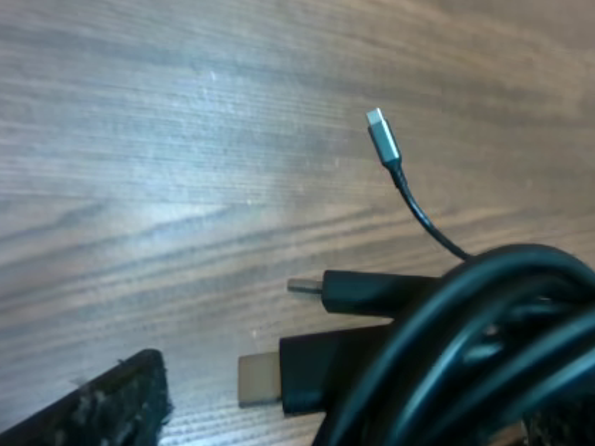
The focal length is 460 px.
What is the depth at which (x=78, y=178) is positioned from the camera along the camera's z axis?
262mm

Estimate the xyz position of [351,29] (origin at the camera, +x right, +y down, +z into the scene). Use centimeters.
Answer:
(3.9, -13.9, 32.6)

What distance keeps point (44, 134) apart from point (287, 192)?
138 millimetres

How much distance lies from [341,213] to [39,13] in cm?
20.6

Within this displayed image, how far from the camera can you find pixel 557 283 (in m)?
0.08

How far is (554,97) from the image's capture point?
40.9 centimetres

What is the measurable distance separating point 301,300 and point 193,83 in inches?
6.01

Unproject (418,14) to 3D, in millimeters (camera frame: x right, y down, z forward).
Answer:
(95, -163, 348)

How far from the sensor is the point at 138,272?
27.3 centimetres

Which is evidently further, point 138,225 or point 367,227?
point 367,227

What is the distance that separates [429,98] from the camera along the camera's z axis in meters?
0.35

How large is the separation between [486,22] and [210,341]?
1.102ft

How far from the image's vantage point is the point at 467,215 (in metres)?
0.37

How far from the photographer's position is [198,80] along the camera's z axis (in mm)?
286

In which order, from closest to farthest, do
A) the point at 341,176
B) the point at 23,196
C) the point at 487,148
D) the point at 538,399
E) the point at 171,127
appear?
the point at 538,399 → the point at 23,196 → the point at 171,127 → the point at 341,176 → the point at 487,148

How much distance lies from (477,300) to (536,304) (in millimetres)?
12

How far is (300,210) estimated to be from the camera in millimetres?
310

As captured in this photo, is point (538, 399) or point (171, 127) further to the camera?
point (171, 127)

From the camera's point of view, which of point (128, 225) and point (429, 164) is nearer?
point (128, 225)

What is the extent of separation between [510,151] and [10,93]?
1.177 feet

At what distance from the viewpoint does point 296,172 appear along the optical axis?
0.31 metres

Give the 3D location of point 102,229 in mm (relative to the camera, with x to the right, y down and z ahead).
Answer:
(-105, 3, 266)

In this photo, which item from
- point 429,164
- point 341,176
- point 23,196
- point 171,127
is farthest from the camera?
point 429,164
